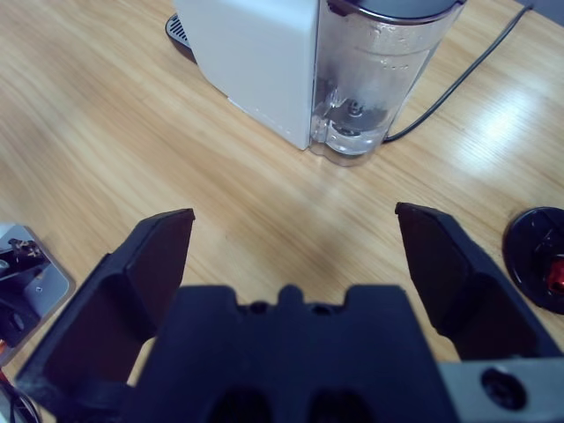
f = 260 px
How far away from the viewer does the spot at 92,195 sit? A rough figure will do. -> 12 in from the camera.
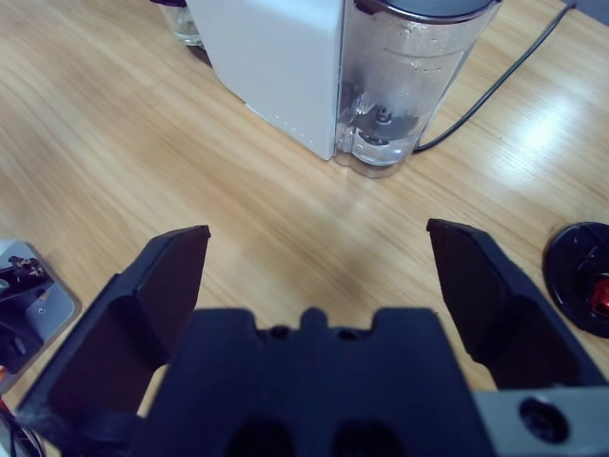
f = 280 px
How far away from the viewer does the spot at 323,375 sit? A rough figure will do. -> 2 in from the camera.
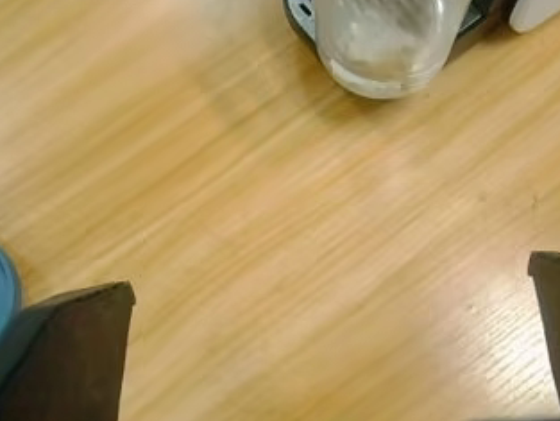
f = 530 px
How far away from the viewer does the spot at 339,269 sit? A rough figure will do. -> 10 in from the camera.
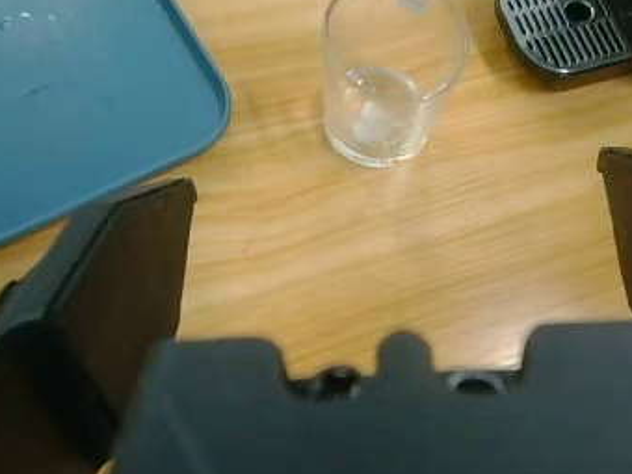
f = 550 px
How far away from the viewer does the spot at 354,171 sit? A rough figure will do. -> 13 in from the camera.
